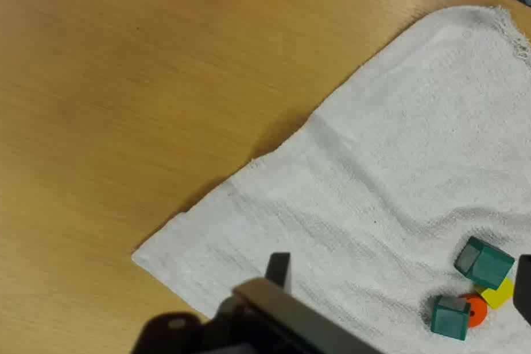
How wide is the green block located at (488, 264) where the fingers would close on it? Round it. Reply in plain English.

The green block located at (488, 264) is roughly 5 cm across.

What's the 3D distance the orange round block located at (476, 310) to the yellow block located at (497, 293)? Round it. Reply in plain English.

distance from the orange round block located at (476, 310) to the yellow block located at (497, 293) is roughly 3 cm

